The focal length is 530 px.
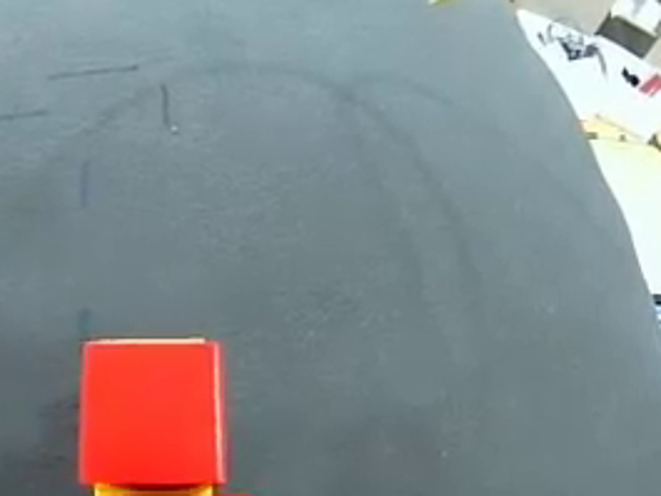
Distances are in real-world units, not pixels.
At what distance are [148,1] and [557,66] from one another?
1714mm

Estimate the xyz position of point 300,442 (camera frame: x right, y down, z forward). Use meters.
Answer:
(-0.011, 0.085, 0.220)

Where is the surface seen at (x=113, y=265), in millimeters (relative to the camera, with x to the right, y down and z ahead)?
(-103, 6, 236)

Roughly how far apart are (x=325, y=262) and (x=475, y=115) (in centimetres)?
18.7

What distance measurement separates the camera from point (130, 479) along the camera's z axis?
8.8 cm

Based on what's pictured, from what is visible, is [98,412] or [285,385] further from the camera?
[285,385]

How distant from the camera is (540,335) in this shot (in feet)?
0.961

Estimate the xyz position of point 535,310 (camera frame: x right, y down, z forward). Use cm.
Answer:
(12.5, 3.0, 30.0)

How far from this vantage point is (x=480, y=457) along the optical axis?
244 millimetres

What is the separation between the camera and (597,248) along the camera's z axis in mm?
350

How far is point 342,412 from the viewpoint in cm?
23.3

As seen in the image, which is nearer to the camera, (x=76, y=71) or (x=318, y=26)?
(x=76, y=71)

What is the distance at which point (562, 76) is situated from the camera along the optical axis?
1.714 meters

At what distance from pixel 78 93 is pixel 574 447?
35.6 centimetres

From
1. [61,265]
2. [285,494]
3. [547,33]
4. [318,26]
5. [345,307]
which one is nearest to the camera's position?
[285,494]

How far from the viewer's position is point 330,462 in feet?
0.722

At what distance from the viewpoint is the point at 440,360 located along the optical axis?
0.263 metres

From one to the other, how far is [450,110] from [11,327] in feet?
1.029

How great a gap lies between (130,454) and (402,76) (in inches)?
13.40

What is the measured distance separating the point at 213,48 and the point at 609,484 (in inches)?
14.46

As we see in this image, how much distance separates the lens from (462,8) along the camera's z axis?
46.2 centimetres

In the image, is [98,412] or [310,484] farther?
[310,484]

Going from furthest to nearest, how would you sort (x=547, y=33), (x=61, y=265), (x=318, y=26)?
(x=547, y=33)
(x=318, y=26)
(x=61, y=265)
